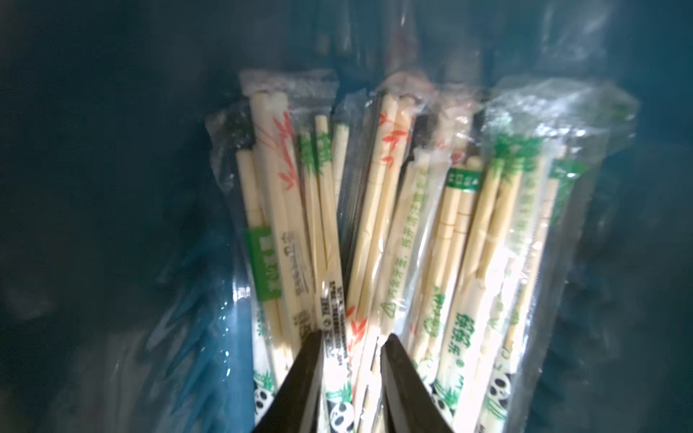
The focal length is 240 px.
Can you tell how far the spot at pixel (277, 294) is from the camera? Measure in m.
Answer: 0.084 m
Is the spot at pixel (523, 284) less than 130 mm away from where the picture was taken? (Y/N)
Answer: Y
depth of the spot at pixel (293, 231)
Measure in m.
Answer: 0.080 m
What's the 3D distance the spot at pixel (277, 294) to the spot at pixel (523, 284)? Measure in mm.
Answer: 87 mm
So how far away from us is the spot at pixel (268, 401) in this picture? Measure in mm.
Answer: 103 mm
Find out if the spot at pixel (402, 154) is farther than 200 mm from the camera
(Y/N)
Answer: N
